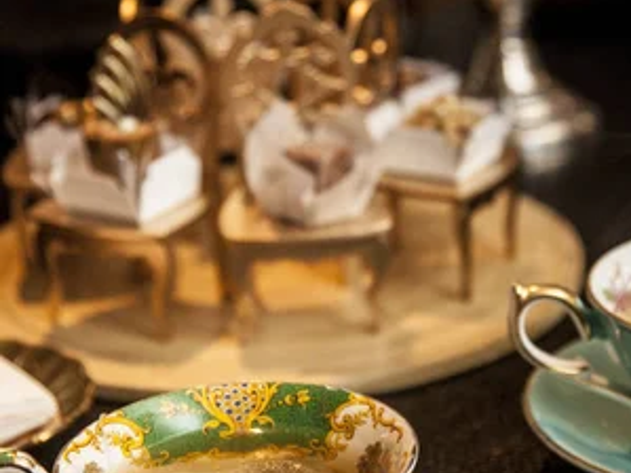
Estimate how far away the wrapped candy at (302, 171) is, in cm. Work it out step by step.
Endpoints: (242, 163), (378, 164)
Physical size ≈ 6.3 cm
Size in the image = √((378 - 242)² + (164 - 163)²) = 136 px
Focal length ≈ 2710 px
Distance = focal length · physical size / size in the image = 2710 · 6.3 / 136 = 125.5 cm
